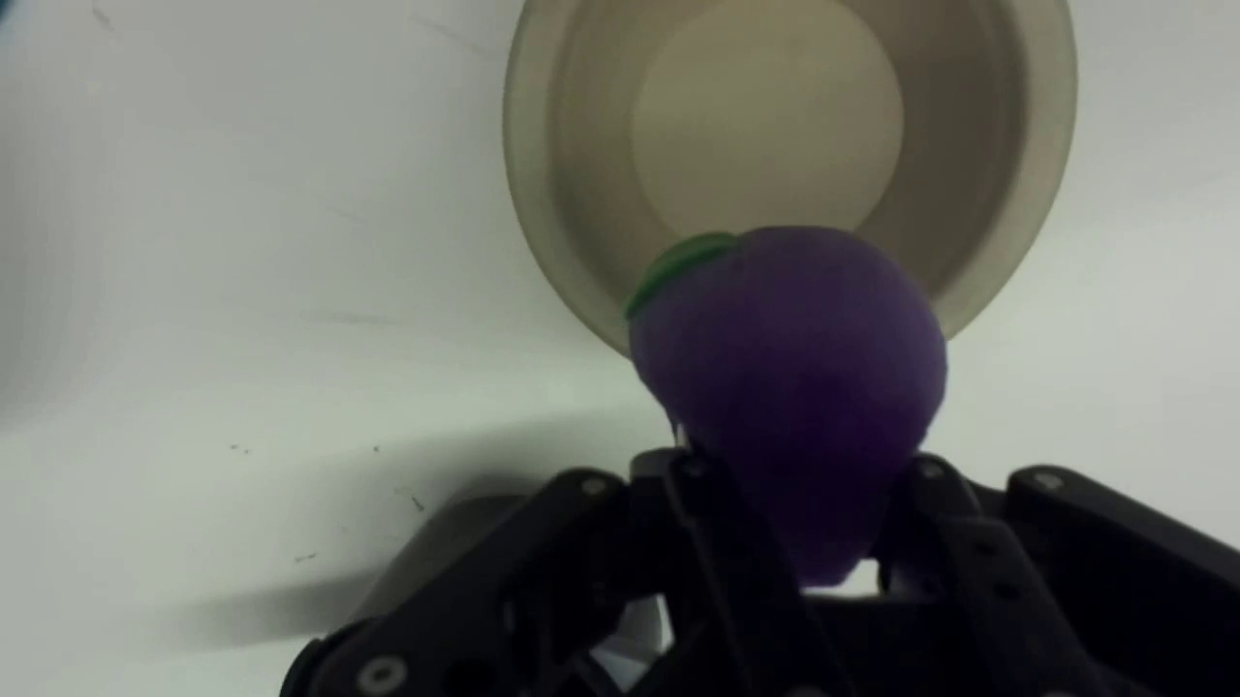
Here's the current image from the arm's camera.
**Question:** Checking: how far is the purple toy @ (790, 347) from my camera right now?
A) 20.5 centimetres
B) 7.9 centimetres
C) 12.8 centimetres
**Answer:** C

**Question:** Checking: how far is the beige bowl @ (867, 117) from my camera right now?
A) 45.9 centimetres
B) 22.9 centimetres
**Answer:** B

**Question:** From this photo, how wide is the purple toy @ (790, 347)?
A) 0.7 centimetres
B) 2.6 centimetres
C) 5.1 centimetres
D) 1.4 centimetres
**Answer:** C

